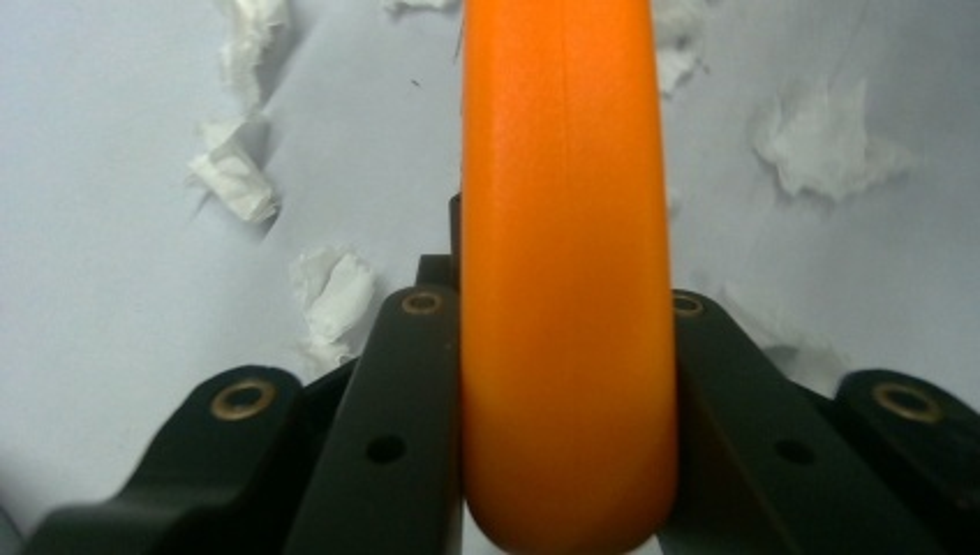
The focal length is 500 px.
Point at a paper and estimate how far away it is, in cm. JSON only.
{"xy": [830, 160], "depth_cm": 18.4}
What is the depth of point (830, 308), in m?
0.176
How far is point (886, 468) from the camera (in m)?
0.058
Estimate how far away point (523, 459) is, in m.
0.064
